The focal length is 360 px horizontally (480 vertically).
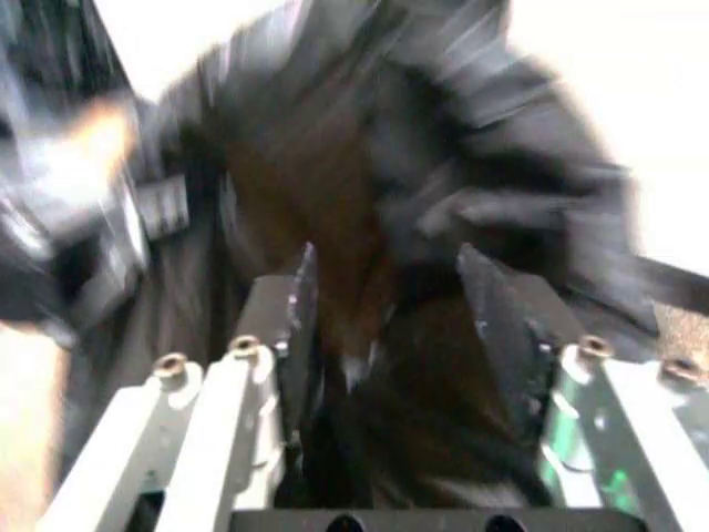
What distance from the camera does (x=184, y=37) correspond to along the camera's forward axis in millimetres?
596

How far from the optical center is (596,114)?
1.306 feet

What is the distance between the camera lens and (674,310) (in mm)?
468

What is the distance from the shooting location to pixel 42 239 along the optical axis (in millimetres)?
150

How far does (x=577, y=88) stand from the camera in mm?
391
